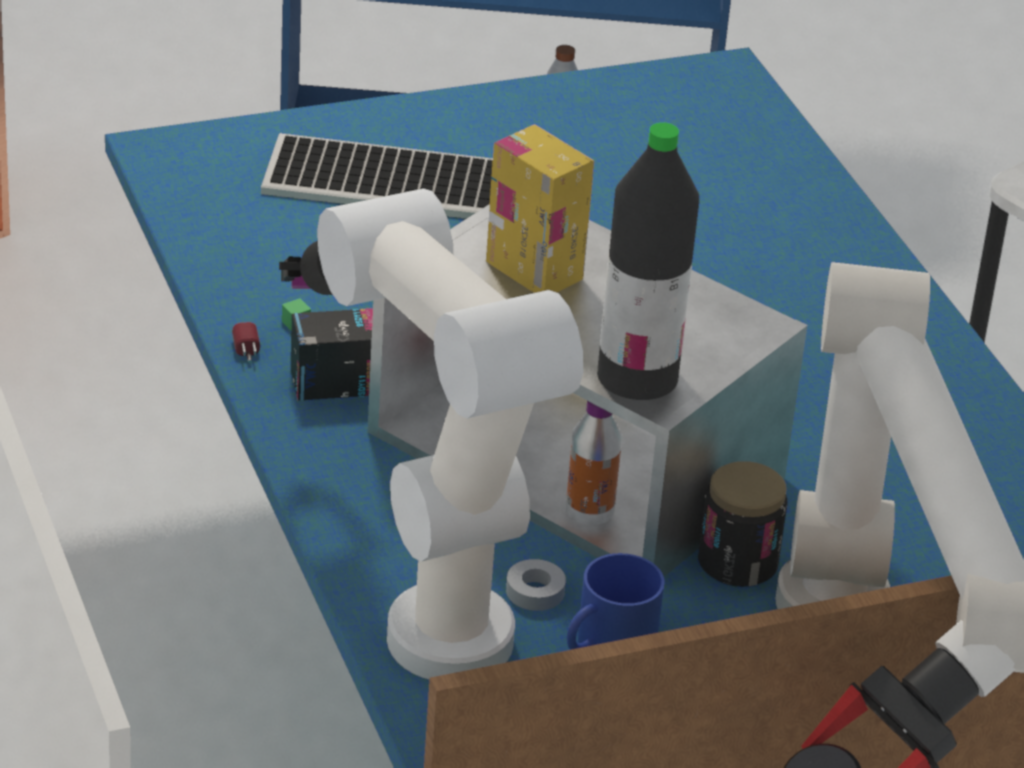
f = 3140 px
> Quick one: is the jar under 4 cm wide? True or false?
False
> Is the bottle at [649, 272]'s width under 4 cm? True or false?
False
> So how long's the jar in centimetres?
14
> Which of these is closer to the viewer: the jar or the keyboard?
jar
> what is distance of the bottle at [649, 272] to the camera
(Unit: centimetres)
325
